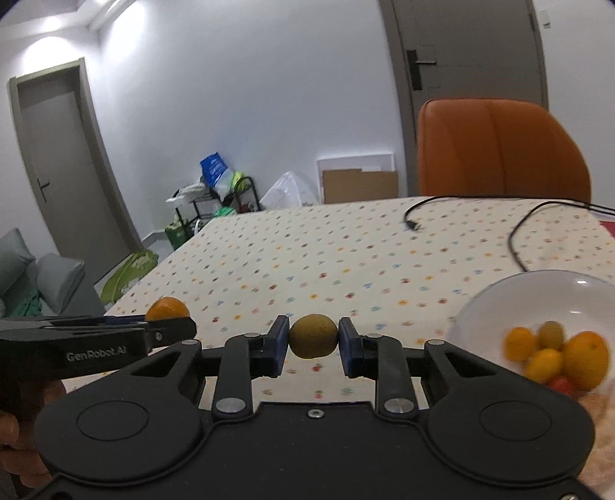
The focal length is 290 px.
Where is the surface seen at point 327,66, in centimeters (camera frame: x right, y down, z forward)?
(6.6, -103.8, 134.4)

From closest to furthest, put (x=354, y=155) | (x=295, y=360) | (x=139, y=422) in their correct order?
(x=139, y=422) < (x=295, y=360) < (x=354, y=155)

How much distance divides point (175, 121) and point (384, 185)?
157.1 centimetres

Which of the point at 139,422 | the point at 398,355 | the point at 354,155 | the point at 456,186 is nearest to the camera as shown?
the point at 139,422

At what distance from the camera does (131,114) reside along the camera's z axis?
1842 millimetres

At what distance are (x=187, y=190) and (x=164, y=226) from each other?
0.82 meters

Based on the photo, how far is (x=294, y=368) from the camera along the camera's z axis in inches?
8.46

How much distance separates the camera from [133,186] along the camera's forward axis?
2.26 metres

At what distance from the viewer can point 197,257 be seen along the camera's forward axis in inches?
16.52

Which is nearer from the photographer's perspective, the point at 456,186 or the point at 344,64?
the point at 456,186

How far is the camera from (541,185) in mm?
482

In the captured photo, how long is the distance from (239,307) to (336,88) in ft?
4.89

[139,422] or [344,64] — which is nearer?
[139,422]

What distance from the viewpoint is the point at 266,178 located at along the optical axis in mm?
1841

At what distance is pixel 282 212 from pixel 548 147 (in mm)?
604

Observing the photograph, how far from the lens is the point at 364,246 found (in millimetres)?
347

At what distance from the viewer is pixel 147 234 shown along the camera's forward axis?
2522 millimetres

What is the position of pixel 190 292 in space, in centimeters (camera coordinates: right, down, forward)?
(-15.9, 4.8, 33.9)

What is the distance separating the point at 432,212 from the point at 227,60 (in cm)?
173.1

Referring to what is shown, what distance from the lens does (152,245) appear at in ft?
8.29

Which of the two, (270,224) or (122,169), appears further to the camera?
(122,169)

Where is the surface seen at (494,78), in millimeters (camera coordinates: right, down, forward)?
(940, -923, 1075)

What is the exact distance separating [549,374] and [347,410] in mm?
166
